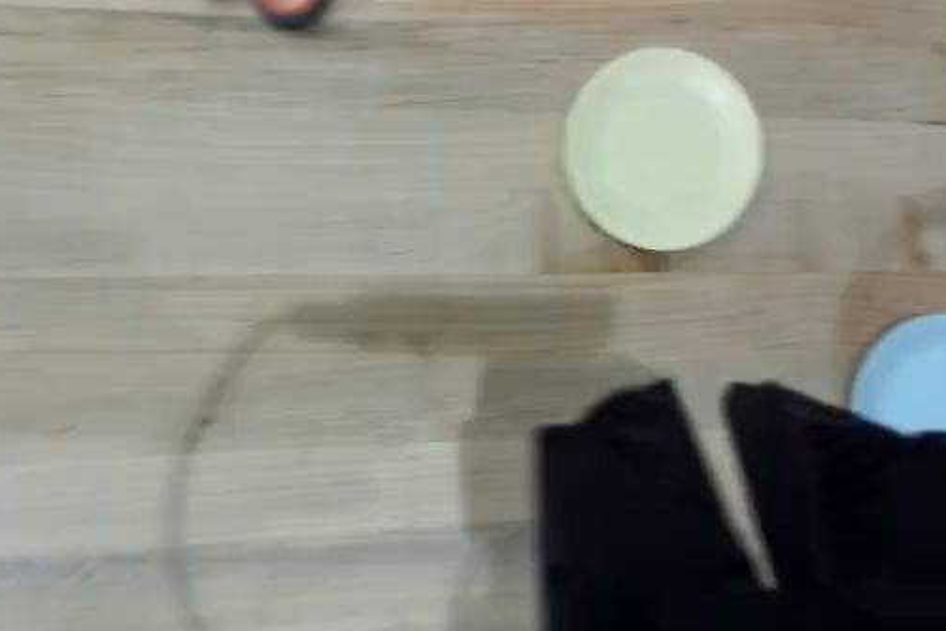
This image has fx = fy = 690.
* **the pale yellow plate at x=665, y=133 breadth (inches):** 4
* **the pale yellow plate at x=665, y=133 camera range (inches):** 15
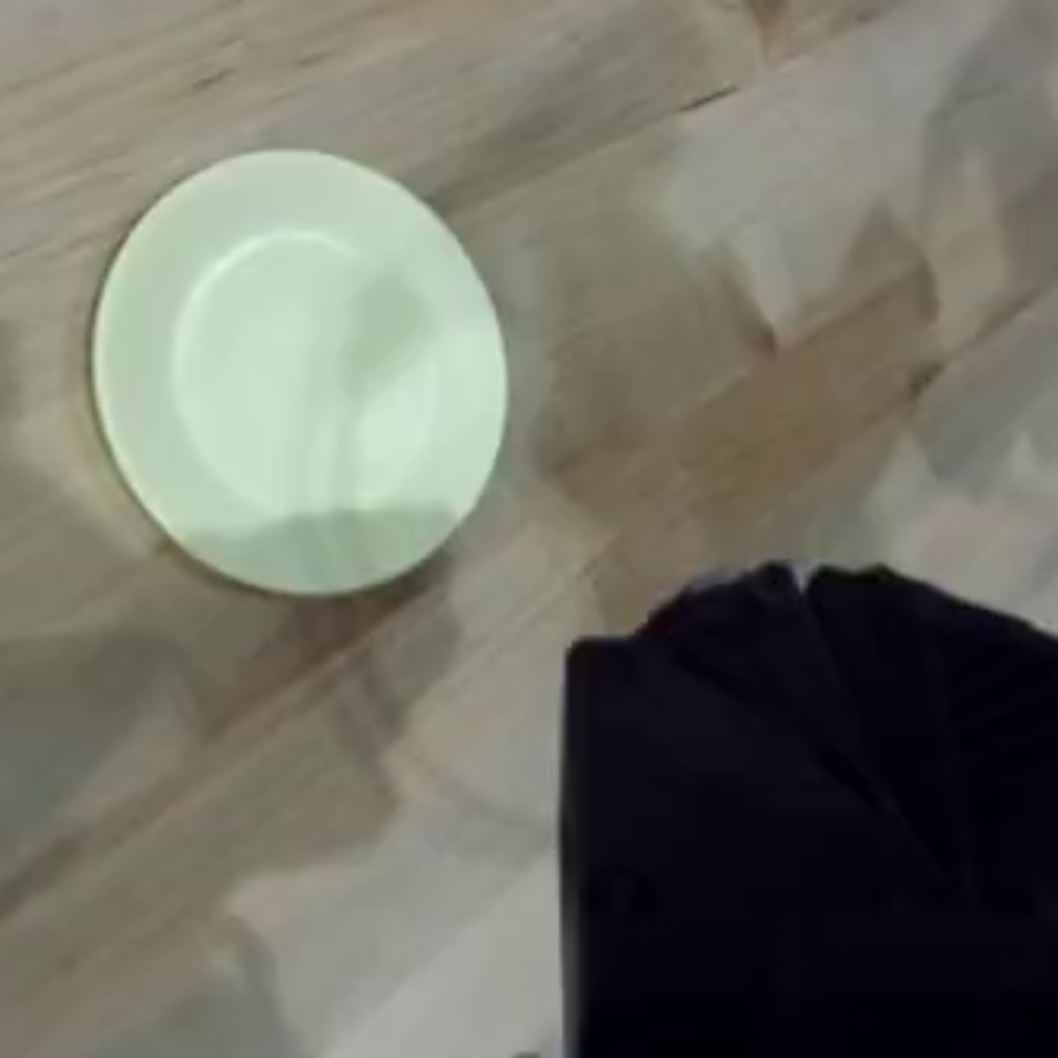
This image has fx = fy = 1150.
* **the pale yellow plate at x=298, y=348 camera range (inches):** 12
